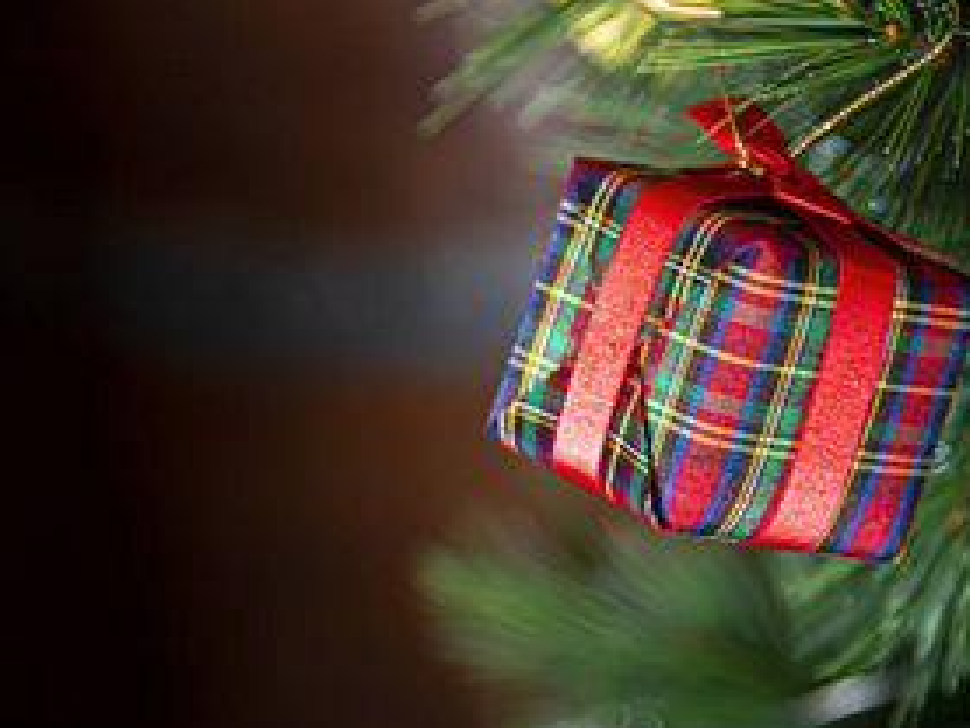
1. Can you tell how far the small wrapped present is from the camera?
The depth is 26.6 cm.
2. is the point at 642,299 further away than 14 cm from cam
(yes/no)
Yes
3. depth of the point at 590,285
I'd estimate 28.3 cm.
